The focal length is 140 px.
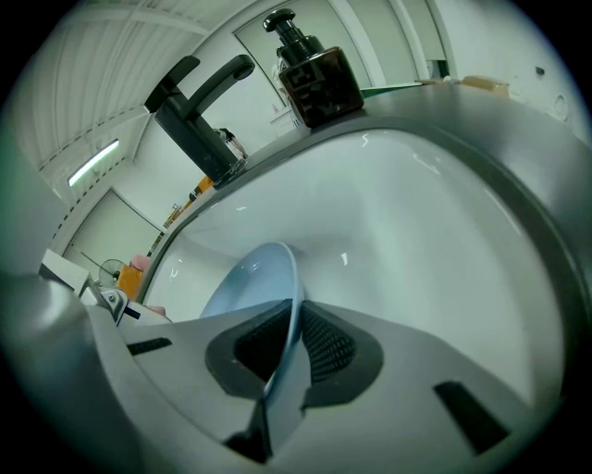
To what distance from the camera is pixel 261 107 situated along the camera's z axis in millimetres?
1869

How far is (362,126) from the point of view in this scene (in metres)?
0.094

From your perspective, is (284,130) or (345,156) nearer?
(345,156)

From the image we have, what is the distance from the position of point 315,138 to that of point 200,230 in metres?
0.253

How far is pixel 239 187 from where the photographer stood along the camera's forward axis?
0.171 m

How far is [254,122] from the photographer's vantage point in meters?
2.052

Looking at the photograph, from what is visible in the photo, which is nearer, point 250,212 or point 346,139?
point 346,139

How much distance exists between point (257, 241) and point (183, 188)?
14.047 ft

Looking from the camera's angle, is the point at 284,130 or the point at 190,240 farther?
the point at 284,130

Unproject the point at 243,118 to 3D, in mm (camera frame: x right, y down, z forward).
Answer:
(-964, -2048, 1986)

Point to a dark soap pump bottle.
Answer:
(314,80)

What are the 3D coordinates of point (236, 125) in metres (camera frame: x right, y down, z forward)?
(-1.127, -1.985, 2.062)

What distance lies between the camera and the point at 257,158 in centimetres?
16.5

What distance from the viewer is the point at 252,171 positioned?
0.508ft

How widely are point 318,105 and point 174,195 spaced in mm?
4742

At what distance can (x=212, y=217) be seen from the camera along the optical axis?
210 millimetres

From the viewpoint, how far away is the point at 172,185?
2902 mm

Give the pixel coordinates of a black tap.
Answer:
[200, 111]

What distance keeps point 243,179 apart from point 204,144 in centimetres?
8.0
